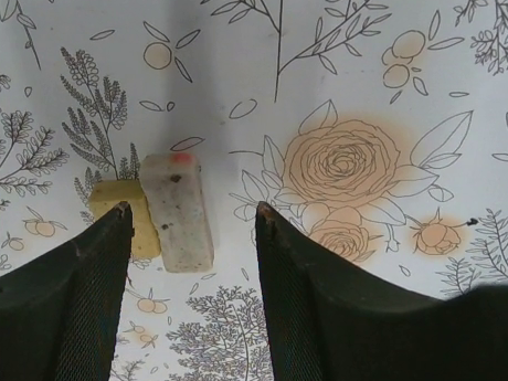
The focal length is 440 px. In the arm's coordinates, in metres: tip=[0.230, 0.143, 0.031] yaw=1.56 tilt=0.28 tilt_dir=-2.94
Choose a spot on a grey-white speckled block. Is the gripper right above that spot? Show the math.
Grey-white speckled block: at (179, 210)
Where the gripper would land: (193, 193)
Error right in the image ≈ -0.006 m
Error up in the image ≈ -0.008 m
Image right, in the arm's axes = (cos(yaw), sin(yaw)) = (cos(1.56), sin(1.56)) = (0.011, 1.000)
Image up, in the arm's axes = (-sin(yaw), cos(yaw)) = (-1.000, 0.011)
Move = error right × image right + error up × image up = -0.006 × (0.011, 1.000) + (-0.008) × (-1.000, 0.011) = (0.008, -0.006) m
New position = tip + move = (0.230, 0.143) + (0.008, -0.006) = (0.238, 0.137) m
Distance to move = √(0.008² + (-0.006)²) = 0.010 m
Lined up (within 0.02 m)? 0.010 < 0.02, so yes
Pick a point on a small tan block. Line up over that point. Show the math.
Small tan block: at (145, 233)
Where the gripper would land: (193, 193)
Error right in the image ≈ -0.020 m
Error up in the image ≈ -0.021 m
Image right, in the arm's axes = (cos(yaw), sin(yaw)) = (cos(1.56), sin(1.56)) = (0.011, 1.000)
Image up, in the arm's axes = (-sin(yaw), cos(yaw)) = (-1.000, 0.011)
Move = error right × image right + error up × image up = -0.020 × (0.011, 1.000) + (-0.021) × (-1.000, 0.011) = (0.021, -0.020) m
New position = tip + move = (0.230, 0.143) + (0.021, -0.020) = (0.251, 0.123) m
Distance to move = √(0.021² + (-0.020)²) = 0.029 m
Already lined up (within 0.02 m)? 0.029 ≥ 0.02, so no
